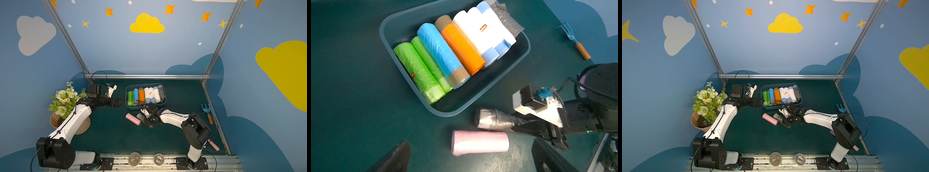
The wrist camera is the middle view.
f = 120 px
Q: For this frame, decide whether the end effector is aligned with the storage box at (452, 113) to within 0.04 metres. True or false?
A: False
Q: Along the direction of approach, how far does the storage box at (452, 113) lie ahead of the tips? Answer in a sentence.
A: In the gripper's forward direction, the gap from the tips to the storage box at (452, 113) measures 11.1 centimetres.
